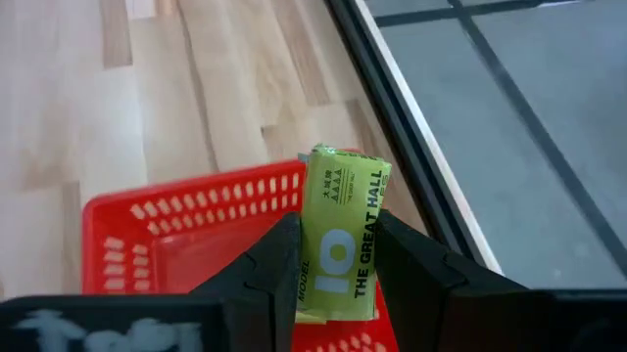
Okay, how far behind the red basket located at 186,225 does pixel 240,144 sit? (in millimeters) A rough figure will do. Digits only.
42
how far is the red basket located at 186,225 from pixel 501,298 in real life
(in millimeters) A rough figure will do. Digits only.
194
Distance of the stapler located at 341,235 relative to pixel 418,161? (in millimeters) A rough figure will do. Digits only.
155
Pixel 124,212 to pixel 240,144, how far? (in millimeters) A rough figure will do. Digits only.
99
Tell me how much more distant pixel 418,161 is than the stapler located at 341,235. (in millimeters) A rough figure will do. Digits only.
135
